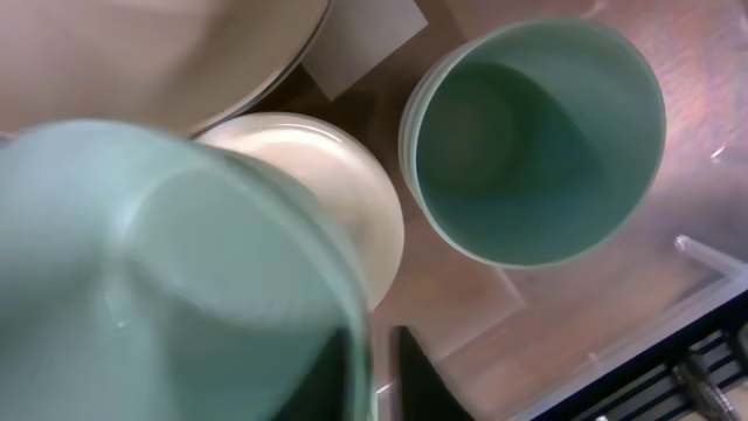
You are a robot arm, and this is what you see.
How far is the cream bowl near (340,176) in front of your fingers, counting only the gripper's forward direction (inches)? 4.8 in from the fingertips.
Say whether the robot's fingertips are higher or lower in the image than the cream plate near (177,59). The robot's fingertips are lower in the image.
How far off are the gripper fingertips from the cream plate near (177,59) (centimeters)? It measures 17.0 cm.
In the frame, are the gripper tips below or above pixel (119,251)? In the frame, the gripper tips are below pixel (119,251).
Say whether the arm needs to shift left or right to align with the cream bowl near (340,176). Left, as far as I can tell.
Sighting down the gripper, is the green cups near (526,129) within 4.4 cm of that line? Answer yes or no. No
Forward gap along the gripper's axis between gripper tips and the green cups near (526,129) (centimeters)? About 11.0 cm.
